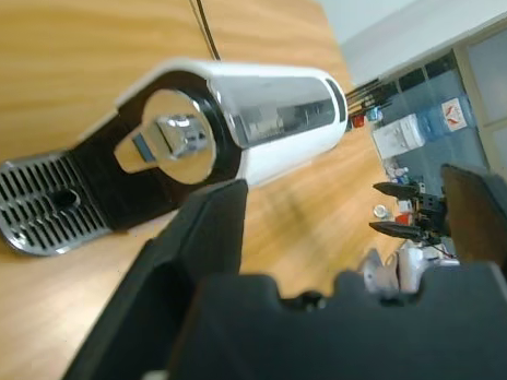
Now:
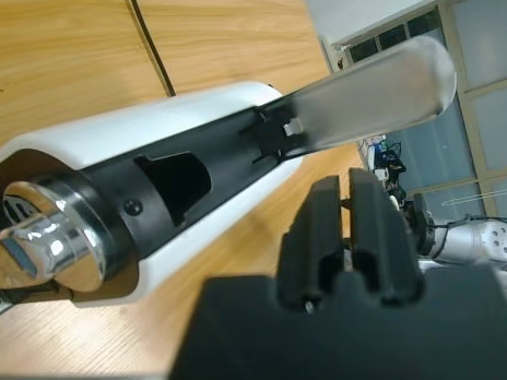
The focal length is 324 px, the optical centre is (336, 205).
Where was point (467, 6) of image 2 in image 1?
[481, 47]
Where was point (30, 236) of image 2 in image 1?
[172, 123]
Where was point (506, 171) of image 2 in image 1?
out of view
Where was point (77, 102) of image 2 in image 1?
hidden
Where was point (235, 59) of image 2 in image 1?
hidden
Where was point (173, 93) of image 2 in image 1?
hidden
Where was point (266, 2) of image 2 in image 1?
[303, 37]
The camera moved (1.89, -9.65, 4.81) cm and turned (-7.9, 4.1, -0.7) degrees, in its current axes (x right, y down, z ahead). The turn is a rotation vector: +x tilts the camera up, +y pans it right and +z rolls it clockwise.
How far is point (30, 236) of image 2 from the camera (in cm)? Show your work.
In image 1: (172, 123)
Lens distortion: small
Corrected for the turn = (172, 123) rotated by (7.9, -4.1, 0.7) degrees = (134, 66)
Disparity in y = 66 − 236 = -170 px
Pixels from centre = 66 − 205 = -139 px
Depth = (focal length × move down − pixels from centre × move ahead) ÷ disparity = (324 × (-9.65) − (-139) × 4.81) ÷ (-170) = (-3126.6 − (-668.59)) ÷ (-170) = -2458.01 ÷ (-170) = 14.5 cm
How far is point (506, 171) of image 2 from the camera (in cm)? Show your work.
In image 1: out of view, so can't triangulate
Depth ≈ 254.7 cm
